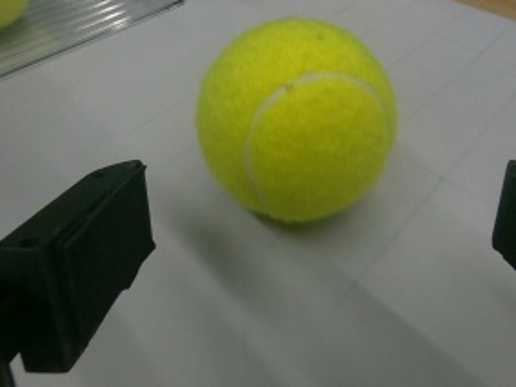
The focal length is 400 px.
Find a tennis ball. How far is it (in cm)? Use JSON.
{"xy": [297, 111], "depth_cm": 10.4}
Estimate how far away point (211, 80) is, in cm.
11.9
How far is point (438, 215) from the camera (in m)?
0.148
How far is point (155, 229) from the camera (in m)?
0.145
